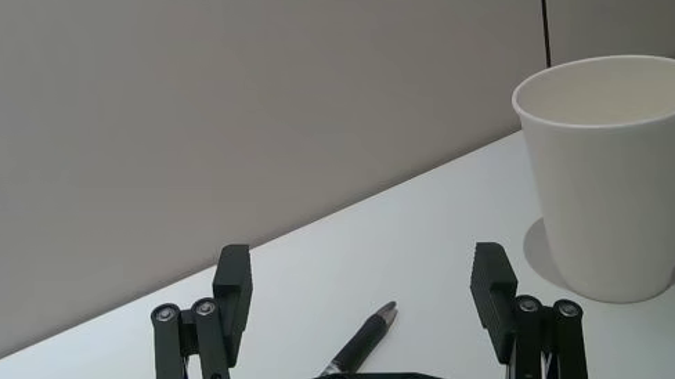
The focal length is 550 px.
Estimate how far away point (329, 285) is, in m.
0.360
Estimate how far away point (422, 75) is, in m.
0.443
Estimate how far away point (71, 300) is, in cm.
38.6
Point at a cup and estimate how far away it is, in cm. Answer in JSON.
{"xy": [623, 216], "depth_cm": 26.3}
